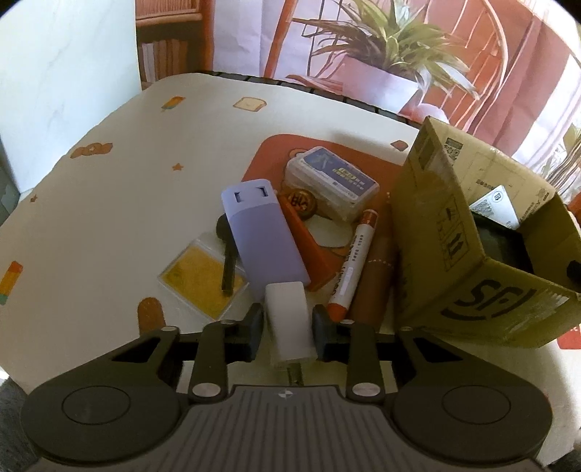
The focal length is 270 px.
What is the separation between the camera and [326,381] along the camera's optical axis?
0.521 ft

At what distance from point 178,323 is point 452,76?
55.1 centimetres

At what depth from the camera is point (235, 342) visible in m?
0.095

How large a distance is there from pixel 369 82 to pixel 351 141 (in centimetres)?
19.2

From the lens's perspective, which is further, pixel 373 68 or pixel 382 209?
pixel 373 68

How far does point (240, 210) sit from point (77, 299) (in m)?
0.150

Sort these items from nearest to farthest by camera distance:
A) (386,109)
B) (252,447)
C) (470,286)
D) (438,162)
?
(252,447)
(470,286)
(438,162)
(386,109)

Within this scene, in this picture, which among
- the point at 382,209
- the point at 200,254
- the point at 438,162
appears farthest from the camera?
the point at 382,209

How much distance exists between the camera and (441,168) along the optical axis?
16.0cm

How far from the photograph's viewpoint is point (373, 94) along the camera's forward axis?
43.4 centimetres

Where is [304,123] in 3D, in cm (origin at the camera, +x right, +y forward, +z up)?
(2.5, 34.5, 16.8)

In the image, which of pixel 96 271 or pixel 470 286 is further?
pixel 96 271

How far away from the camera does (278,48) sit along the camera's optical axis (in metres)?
0.410

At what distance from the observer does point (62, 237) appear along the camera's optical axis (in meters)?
0.190

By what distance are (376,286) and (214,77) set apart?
1.477 feet

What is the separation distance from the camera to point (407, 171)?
225 millimetres

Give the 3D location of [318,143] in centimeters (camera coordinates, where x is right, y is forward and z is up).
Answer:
(4.0, 32.1, 12.9)

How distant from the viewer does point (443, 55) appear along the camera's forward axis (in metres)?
0.327

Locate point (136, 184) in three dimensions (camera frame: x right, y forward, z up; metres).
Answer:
(-0.150, 0.238, 0.063)

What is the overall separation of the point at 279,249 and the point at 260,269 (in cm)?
1.9

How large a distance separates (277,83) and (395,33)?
0.241 meters

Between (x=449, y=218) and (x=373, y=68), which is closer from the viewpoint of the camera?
(x=449, y=218)

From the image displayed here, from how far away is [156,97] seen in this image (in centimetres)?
35.5
